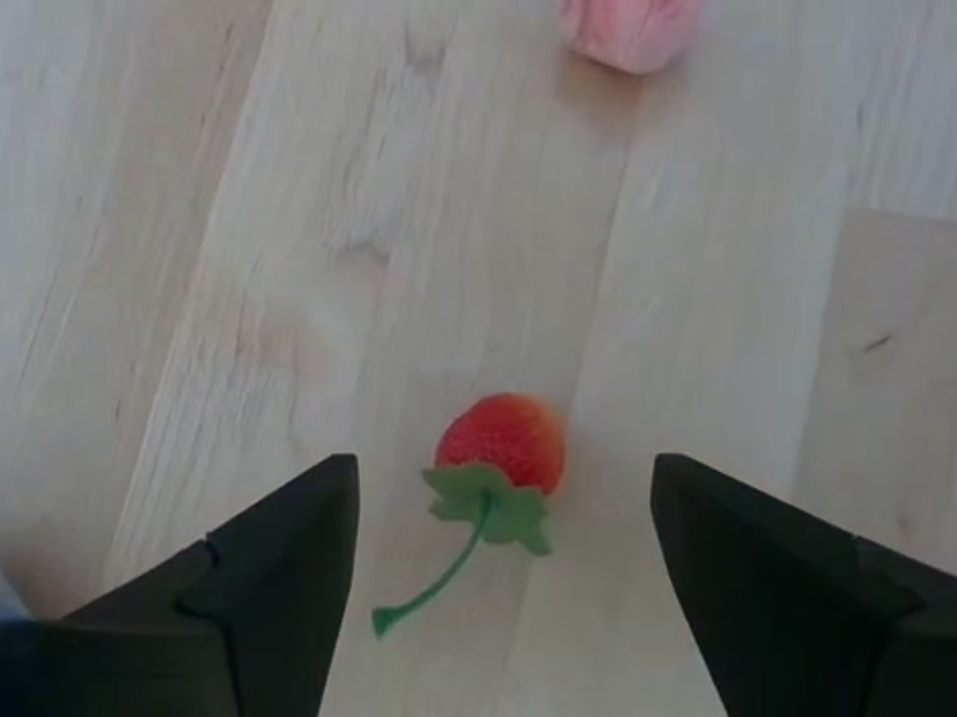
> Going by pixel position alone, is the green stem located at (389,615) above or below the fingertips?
Below
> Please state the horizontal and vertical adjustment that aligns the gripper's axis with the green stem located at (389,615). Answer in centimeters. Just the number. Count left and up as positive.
(2.3, -4.0)
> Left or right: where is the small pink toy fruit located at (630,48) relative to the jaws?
right
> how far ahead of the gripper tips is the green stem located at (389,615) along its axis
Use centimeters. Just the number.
1.6
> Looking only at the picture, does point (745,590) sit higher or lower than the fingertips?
Lower
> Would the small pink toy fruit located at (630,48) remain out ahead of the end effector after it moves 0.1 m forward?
No
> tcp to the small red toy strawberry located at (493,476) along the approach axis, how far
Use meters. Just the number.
0.018
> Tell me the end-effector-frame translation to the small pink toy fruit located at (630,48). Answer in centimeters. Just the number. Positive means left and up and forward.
(-2.7, 7.2, 5.4)
